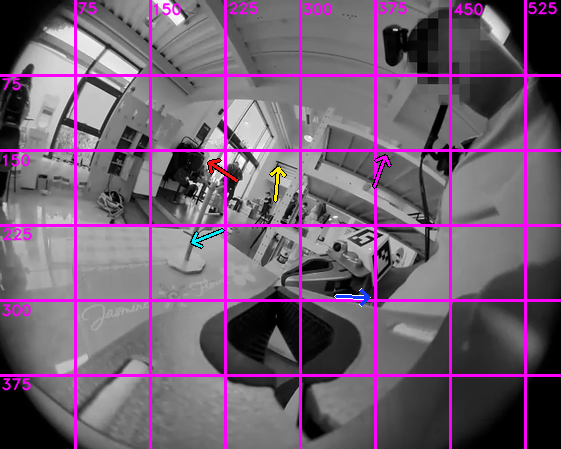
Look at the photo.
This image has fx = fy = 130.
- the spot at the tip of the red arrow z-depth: 389 cm
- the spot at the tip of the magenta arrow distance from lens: 80 cm
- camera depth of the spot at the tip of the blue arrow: 21 cm
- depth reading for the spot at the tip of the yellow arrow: 650 cm
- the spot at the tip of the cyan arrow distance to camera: 45 cm
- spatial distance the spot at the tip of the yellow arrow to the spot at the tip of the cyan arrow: 669 cm
